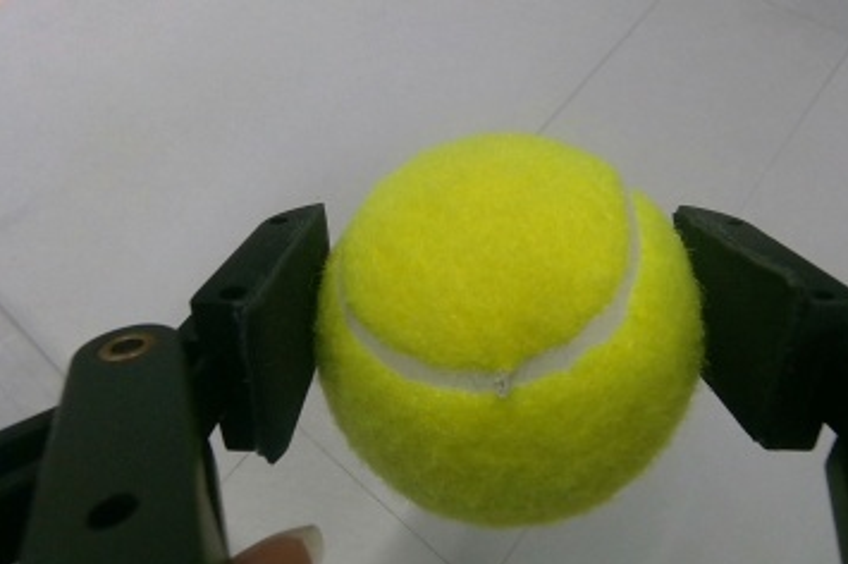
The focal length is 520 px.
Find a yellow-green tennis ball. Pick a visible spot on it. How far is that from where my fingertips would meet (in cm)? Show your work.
Where the fingertips would meet: pixel (488, 264), depth ≈ 10.8 cm
Yellow-green tennis ball: pixel (509, 314), depth ≈ 7.6 cm
Ahead = object depth − fingertip depth = 7.6 − 10.8 = -3.2 cm
Right of the fingertips ≈ 0.2 cm
Down from the fingertips ≈ 0.9 cm
Straight-line distance = √(ahead² + right² + down²) = √((-3.2)² + 0.2² + 0.9²) = 3.3 cm
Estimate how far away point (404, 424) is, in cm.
7.9
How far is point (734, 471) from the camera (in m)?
0.177
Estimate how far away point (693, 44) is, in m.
0.260
